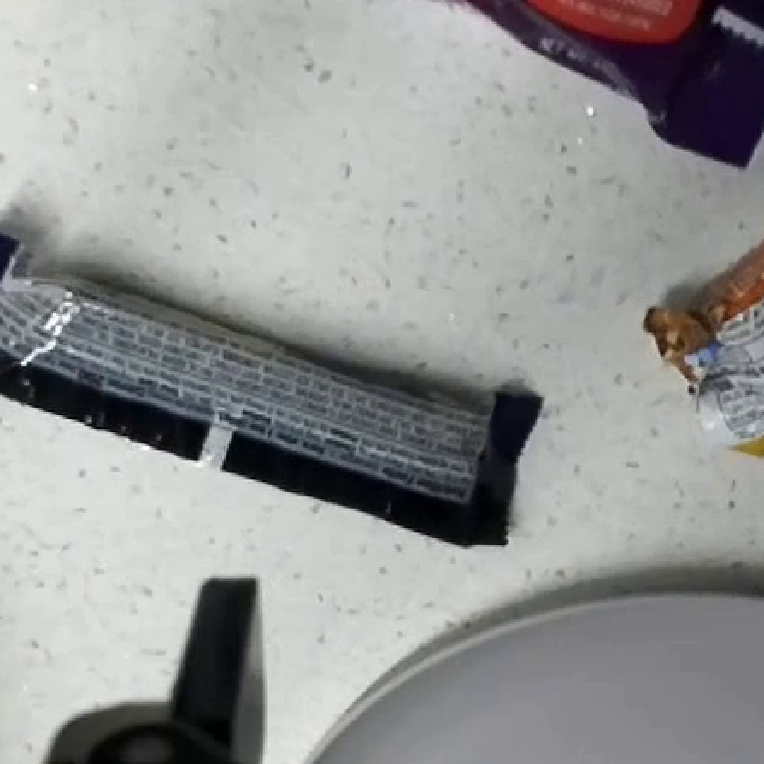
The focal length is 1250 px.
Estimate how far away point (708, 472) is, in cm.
34.4
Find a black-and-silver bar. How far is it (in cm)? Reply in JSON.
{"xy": [233, 399], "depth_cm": 32.0}
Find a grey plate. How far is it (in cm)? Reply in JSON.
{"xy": [626, 734], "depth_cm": 38.0}
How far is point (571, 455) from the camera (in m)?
0.34
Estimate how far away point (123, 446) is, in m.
0.35
